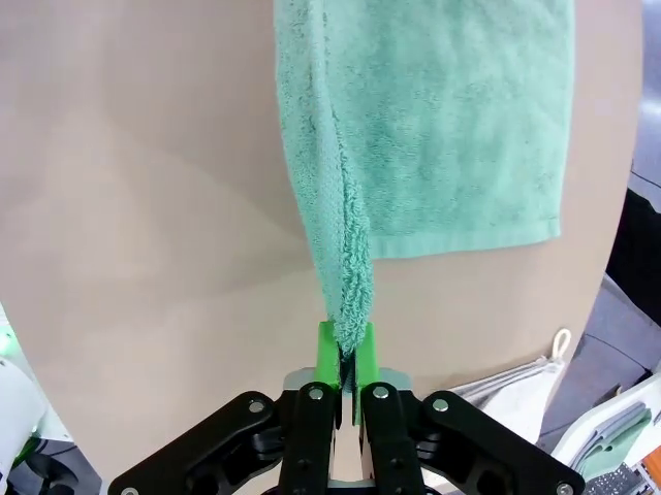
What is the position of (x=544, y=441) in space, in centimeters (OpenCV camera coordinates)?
(163.7, 145.0, 230.2)

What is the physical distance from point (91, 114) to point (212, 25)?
0.312 feet

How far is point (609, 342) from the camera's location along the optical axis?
1937 millimetres

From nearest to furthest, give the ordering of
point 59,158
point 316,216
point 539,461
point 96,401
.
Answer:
point 539,461 → point 316,216 → point 59,158 → point 96,401

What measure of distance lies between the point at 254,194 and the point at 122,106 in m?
0.105

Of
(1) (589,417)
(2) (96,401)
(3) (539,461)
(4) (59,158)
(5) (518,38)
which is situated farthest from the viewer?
(1) (589,417)

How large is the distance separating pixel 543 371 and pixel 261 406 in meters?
0.382

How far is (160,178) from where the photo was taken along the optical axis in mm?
220

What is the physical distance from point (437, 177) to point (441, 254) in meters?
0.062

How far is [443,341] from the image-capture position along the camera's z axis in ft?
1.067

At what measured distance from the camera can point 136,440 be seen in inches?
12.31

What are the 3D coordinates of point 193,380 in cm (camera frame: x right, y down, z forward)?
(-11.8, 10.7, 29.1)

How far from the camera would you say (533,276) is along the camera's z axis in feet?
1.039

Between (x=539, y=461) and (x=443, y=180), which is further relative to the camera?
(x=443, y=180)

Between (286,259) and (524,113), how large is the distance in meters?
0.210

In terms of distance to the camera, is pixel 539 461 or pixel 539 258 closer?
pixel 539 461

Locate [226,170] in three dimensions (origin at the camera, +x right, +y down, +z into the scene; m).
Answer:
(-0.067, -0.053, 0.227)

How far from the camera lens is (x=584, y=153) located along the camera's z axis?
0.894 ft

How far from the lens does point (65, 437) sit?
0.455 metres

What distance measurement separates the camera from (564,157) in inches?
10.59

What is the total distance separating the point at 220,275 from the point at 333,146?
0.538 ft

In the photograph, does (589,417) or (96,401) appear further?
(589,417)

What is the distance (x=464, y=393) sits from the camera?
14.03 inches
